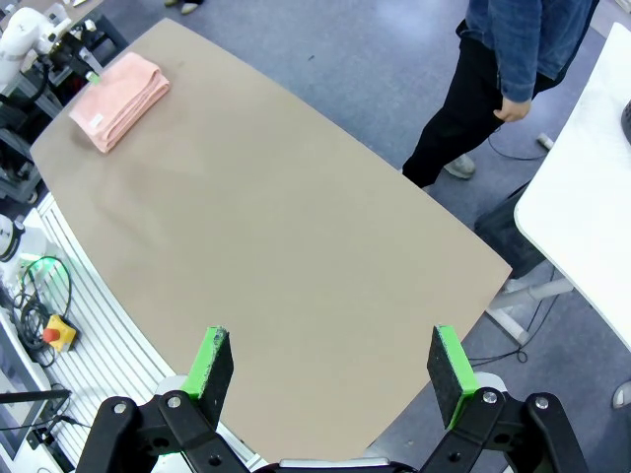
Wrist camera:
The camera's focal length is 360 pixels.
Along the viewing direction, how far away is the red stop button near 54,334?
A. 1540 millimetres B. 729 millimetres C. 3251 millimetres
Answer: B. 729 millimetres
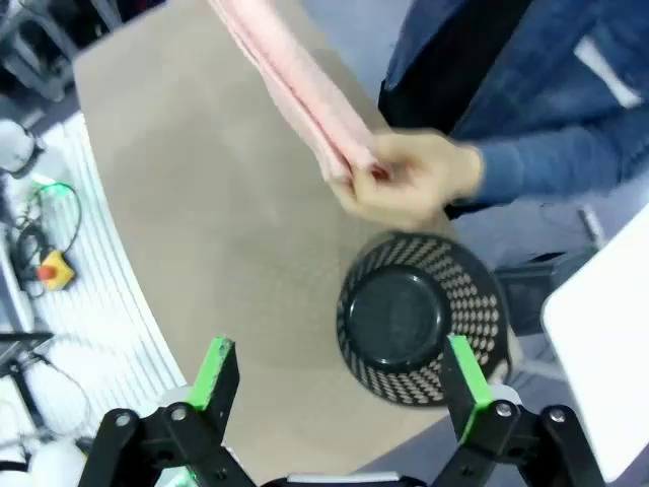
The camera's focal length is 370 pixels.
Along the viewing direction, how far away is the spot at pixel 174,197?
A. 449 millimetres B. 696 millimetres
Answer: B. 696 millimetres
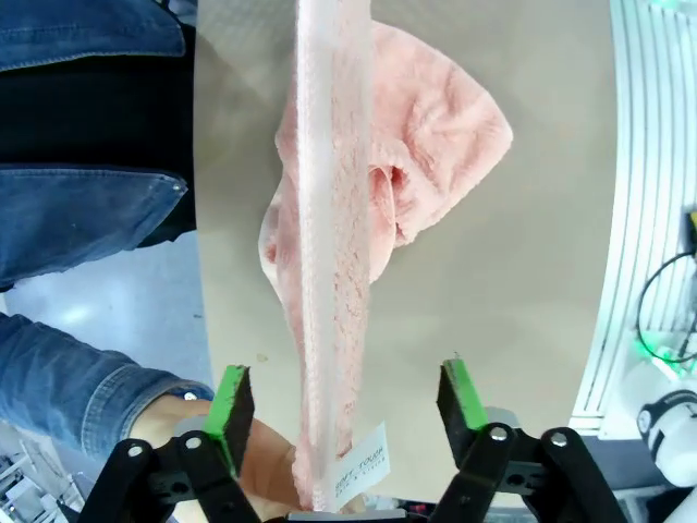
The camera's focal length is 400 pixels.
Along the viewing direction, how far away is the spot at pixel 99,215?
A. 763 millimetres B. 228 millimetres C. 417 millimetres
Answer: C. 417 millimetres
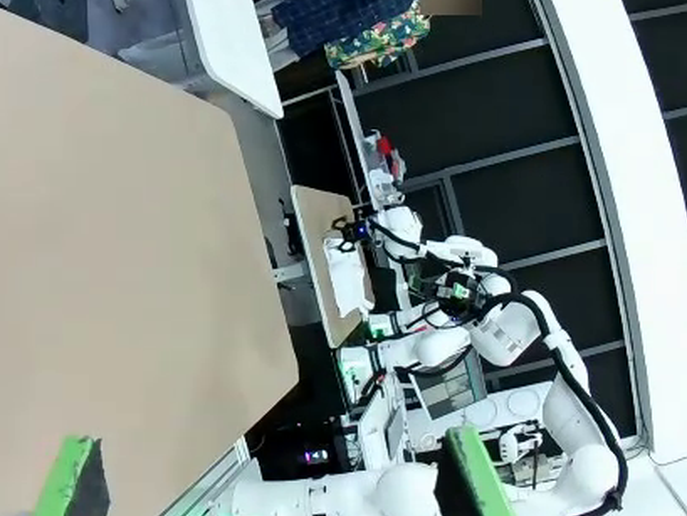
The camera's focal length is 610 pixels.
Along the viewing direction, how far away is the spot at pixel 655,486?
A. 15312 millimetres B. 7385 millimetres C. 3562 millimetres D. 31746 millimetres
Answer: C. 3562 millimetres
